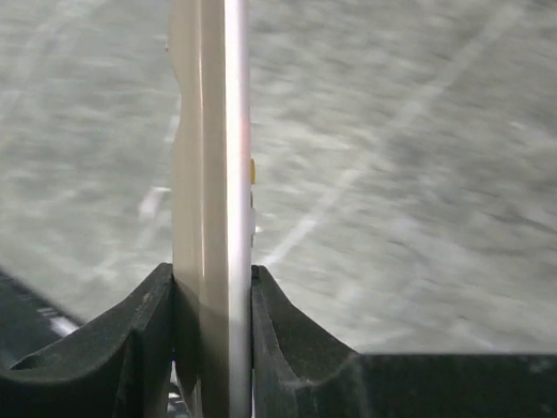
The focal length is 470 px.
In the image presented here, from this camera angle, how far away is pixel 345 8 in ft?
1.003

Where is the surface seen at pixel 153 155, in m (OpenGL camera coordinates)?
(-0.097, 0.041, -0.352)

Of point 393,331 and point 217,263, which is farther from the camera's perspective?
point 393,331

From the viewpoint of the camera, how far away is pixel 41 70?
0.390m

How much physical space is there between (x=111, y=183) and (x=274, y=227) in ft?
0.469

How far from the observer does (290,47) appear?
0.318 m

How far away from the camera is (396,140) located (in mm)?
296

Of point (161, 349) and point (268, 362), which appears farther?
point (161, 349)

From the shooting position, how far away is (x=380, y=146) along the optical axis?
29.9cm

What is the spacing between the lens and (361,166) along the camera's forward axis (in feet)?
0.992

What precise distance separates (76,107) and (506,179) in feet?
1.061

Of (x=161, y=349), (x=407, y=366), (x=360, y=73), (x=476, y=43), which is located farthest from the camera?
(x=360, y=73)

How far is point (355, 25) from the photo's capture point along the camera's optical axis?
304 millimetres

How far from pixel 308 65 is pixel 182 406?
0.865 feet

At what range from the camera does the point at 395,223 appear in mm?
296

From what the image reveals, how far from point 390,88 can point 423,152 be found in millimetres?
45

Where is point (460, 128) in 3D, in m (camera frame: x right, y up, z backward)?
(0.106, 0.047, -0.285)

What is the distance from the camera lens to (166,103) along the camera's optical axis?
0.349 meters

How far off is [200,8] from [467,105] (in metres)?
0.210

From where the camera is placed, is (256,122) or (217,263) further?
(256,122)

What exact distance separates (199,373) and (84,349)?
46 mm

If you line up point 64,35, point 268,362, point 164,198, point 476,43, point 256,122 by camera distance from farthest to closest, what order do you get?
point 64,35
point 164,198
point 256,122
point 476,43
point 268,362

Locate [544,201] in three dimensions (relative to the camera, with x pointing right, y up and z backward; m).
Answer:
(0.146, 0.004, -0.271)
